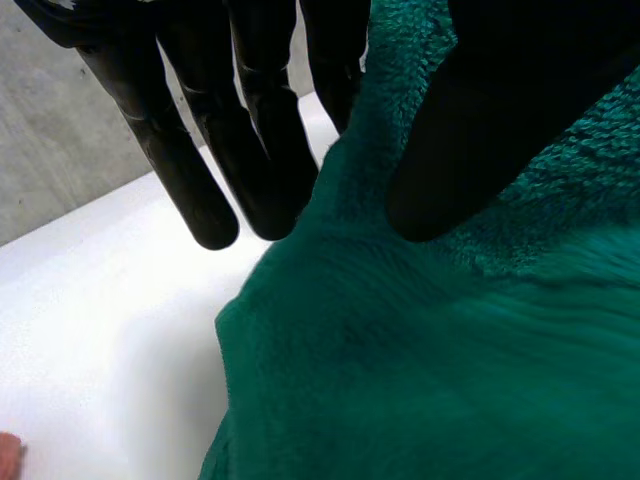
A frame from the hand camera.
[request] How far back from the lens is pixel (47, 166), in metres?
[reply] Close to 0.478 m.
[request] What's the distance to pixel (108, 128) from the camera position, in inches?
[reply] About 19.9 in from the camera.
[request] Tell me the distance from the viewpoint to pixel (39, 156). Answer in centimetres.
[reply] 47.0 cm from the camera.
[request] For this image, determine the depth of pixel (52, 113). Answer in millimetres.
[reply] 461 mm, roughly.
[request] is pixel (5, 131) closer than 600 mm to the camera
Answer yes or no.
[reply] yes
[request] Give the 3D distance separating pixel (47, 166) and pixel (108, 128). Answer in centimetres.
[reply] Straight line: 8.6 cm.
